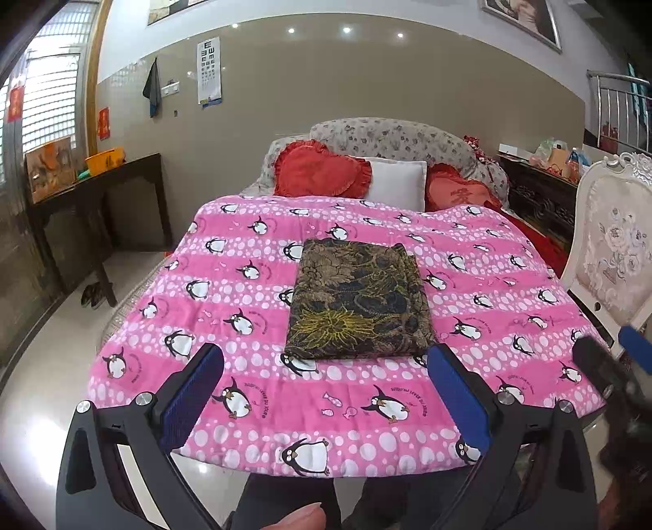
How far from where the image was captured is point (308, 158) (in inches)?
41.02

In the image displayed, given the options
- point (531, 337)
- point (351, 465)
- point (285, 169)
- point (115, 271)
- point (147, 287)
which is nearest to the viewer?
point (351, 465)

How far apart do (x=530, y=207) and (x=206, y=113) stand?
6.828 ft

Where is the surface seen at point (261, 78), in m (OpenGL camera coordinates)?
(-0.395, 1.188, -1.147)

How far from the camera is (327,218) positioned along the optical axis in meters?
0.612

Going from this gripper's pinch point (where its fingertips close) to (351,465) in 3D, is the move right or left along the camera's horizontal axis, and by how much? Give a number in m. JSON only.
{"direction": "right", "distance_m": 0.025}

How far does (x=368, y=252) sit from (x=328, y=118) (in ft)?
3.857

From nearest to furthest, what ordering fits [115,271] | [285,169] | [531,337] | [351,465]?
1. [351,465]
2. [531,337]
3. [285,169]
4. [115,271]

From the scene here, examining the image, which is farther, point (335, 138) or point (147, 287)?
point (335, 138)

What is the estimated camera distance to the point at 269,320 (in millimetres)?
392

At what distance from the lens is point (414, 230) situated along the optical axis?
0.609 meters

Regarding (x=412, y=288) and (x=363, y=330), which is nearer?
(x=363, y=330)

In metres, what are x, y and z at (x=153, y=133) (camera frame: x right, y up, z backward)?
(-1.279, 1.034, -1.310)

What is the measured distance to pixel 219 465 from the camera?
0.196 meters

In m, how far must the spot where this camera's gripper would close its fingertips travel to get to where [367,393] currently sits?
0.198

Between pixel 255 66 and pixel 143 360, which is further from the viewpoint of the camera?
pixel 255 66

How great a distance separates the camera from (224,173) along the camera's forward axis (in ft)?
4.918

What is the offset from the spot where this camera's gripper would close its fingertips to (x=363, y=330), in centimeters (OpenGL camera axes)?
(5.1, -4.2, -19.9)

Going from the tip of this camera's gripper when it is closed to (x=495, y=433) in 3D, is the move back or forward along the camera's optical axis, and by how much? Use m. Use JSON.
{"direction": "back", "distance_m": 0.080}

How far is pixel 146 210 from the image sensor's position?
1603 mm

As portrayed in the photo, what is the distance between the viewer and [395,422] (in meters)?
0.237

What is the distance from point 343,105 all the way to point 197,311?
138.3 cm

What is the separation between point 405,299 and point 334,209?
0.359 m

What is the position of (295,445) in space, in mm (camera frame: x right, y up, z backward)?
(-33, -185, -223)

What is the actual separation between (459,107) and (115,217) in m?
2.830

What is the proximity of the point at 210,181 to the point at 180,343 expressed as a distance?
1.531 m

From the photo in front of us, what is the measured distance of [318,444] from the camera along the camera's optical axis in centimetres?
22.3
